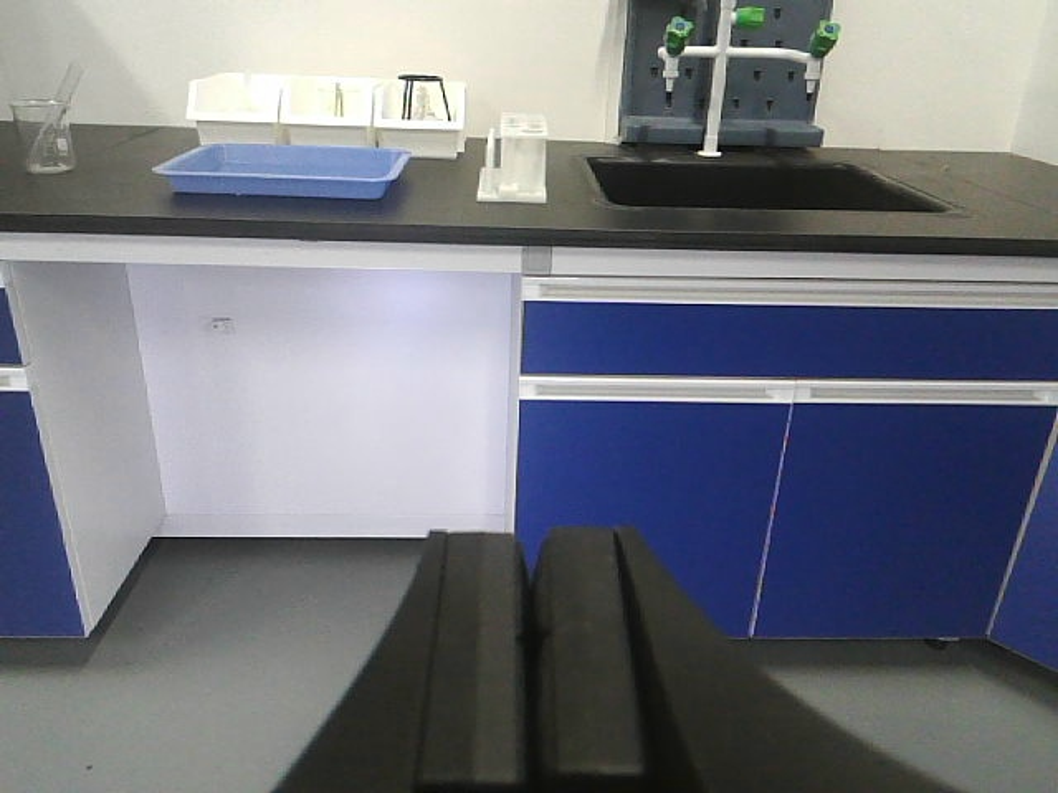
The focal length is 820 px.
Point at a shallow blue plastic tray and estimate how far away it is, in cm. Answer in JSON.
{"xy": [252, 161], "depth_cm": 132.2}
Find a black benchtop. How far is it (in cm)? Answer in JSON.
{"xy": [68, 199], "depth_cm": 108.4}
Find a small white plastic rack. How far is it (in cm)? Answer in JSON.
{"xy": [347, 98], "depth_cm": 147.2}
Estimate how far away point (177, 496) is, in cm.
160.6
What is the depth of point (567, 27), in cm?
162.3
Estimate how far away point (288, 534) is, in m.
1.63
